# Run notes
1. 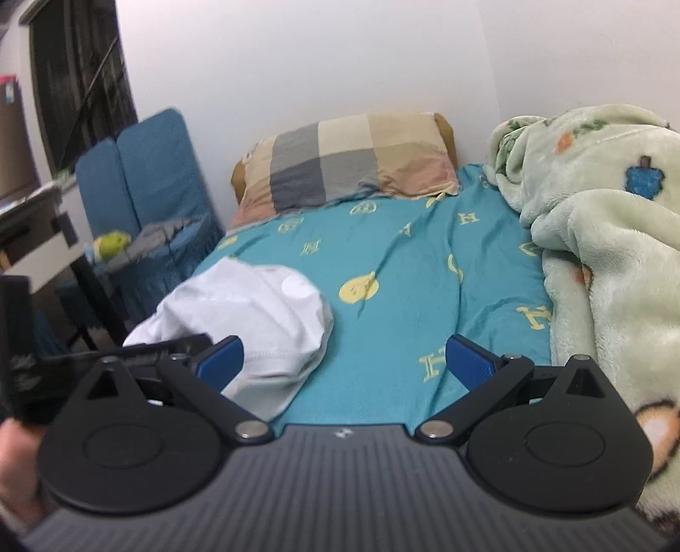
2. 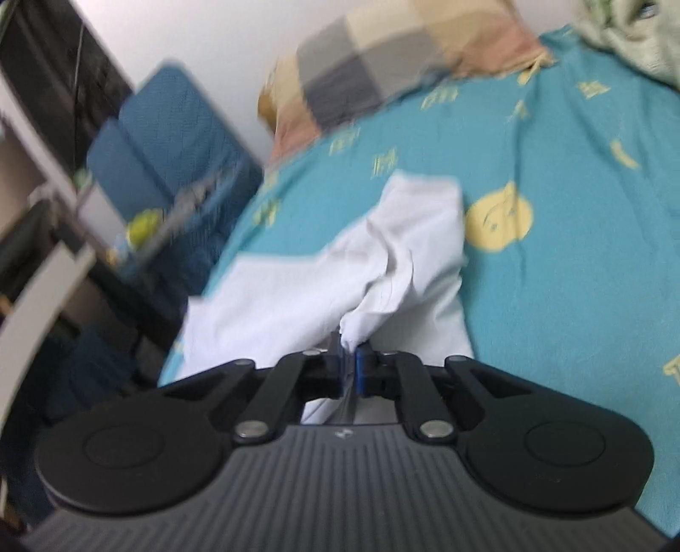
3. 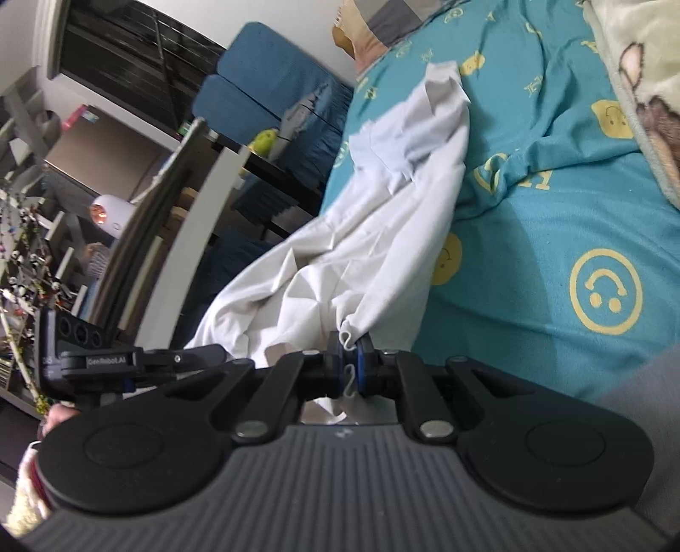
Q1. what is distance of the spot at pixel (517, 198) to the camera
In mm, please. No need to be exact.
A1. 308 mm.

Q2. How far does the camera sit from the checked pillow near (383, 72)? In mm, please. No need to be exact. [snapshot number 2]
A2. 613 mm.

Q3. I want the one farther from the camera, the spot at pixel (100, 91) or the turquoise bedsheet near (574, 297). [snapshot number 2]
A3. The spot at pixel (100, 91).

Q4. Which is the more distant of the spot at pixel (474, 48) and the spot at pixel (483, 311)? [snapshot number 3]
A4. The spot at pixel (474, 48).

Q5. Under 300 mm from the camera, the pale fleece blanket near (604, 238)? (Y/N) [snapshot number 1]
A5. Y.

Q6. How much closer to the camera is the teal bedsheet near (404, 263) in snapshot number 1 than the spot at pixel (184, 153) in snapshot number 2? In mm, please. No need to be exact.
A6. 514 mm.

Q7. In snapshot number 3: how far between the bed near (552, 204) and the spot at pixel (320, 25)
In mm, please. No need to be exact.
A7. 1396 mm.

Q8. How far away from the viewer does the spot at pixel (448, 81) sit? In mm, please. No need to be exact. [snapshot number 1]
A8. 1070 mm.

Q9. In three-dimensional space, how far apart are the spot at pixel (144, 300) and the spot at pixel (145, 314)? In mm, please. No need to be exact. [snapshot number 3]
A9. 38 mm.

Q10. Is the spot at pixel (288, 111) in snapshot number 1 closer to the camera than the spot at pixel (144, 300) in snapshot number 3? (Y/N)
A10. N.

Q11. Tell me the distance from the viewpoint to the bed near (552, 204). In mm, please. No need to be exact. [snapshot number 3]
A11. 269 mm.

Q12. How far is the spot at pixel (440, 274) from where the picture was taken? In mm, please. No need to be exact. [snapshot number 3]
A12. 349 mm.

